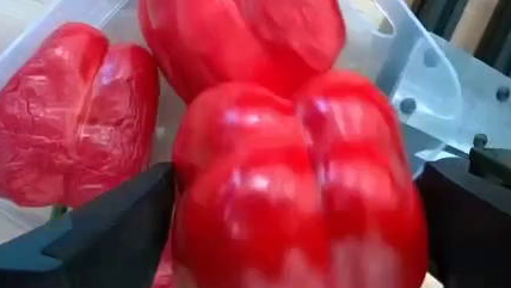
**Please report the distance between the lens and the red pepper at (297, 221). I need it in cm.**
8 cm.

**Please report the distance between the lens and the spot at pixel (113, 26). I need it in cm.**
19 cm.

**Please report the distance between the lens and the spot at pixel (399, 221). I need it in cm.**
9 cm.

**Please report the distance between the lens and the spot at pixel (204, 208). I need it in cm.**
9 cm.

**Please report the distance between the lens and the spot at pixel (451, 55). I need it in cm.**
21 cm.

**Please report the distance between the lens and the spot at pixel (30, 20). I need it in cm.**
18 cm.

